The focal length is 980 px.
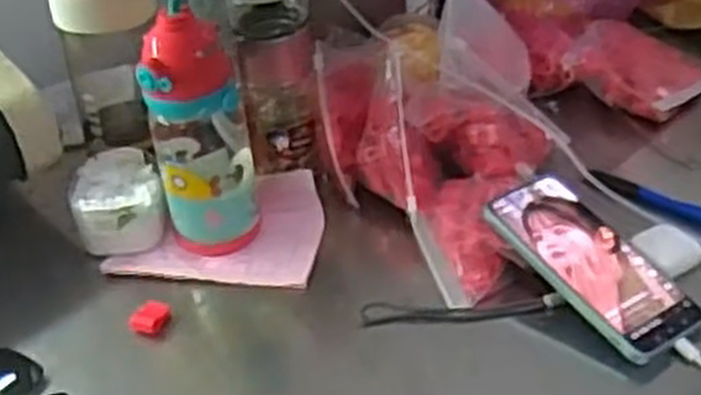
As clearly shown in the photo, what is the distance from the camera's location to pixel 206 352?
0.810 metres

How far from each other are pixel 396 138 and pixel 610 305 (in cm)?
21.0

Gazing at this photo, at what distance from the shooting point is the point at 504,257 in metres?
0.736

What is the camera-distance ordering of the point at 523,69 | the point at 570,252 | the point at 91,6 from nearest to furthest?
the point at 570,252, the point at 91,6, the point at 523,69

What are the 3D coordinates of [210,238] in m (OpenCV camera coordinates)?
(-0.115, 0.034, 0.799)

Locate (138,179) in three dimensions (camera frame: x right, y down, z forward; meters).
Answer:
(-0.178, -0.015, 0.818)

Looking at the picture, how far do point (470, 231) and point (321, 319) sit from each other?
18.1cm

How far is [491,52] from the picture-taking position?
871mm

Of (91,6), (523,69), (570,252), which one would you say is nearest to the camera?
(570,252)

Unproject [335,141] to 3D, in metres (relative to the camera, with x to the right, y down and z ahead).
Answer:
(-0.013, -0.047, 0.824)

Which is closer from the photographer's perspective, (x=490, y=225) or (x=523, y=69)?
(x=490, y=225)

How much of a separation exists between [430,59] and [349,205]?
0.147 metres

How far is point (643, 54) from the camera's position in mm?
924

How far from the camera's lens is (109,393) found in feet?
2.450

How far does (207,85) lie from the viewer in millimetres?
722

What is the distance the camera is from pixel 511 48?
35.15 inches

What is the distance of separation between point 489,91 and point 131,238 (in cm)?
32.9

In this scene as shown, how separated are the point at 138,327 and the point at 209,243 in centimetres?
9.9

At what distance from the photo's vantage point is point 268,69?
79.7cm

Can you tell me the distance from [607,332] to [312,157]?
296 mm

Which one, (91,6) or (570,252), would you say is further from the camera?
(91,6)

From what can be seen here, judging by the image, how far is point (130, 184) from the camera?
816 millimetres

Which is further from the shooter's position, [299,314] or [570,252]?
[299,314]
